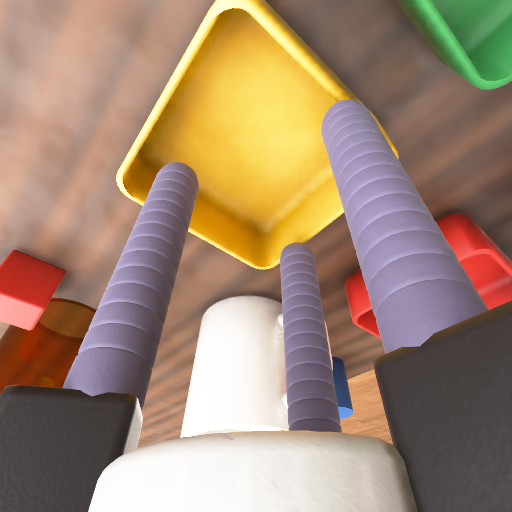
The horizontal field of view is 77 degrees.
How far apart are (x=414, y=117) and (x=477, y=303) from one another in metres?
0.132

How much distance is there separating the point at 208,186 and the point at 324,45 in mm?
85

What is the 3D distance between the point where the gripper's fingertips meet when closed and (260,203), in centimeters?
4.5

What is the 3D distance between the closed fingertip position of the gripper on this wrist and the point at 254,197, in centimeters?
4.3

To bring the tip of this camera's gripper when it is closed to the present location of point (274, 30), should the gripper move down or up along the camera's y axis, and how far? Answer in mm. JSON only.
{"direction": "up", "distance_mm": 39}

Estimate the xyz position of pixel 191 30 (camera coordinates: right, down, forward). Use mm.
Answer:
(-26, -90, 127)

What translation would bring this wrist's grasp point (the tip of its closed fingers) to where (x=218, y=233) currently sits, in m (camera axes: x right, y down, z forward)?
(-0.027, 0.018, 0.030)

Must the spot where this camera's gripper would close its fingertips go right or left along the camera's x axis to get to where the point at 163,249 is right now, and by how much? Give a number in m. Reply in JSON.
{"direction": "left", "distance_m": 0.033}

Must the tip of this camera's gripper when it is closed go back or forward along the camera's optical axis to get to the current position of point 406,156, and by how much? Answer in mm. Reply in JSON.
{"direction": "forward", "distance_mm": 27}

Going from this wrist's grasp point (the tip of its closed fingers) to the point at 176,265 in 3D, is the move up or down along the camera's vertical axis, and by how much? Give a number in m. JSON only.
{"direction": "down", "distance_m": 0.033}

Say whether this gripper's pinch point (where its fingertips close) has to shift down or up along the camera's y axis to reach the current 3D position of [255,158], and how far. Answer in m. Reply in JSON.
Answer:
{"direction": "up", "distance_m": 0.020}

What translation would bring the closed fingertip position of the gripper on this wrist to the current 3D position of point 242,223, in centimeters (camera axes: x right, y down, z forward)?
(-1.5, 1.1, 5.0)

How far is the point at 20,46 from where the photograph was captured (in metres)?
0.132

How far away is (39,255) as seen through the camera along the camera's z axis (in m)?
0.220

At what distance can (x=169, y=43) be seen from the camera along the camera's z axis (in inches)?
5.14

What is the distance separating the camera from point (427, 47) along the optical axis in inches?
5.13

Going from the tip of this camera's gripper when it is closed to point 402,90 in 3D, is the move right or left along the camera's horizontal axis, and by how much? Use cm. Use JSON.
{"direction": "right", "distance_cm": 5.9}

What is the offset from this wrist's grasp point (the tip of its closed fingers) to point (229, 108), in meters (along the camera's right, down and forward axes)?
(-0.019, -0.037, 0.008)

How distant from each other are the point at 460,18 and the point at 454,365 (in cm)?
14.1

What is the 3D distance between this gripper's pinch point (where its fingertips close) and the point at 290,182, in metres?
0.038
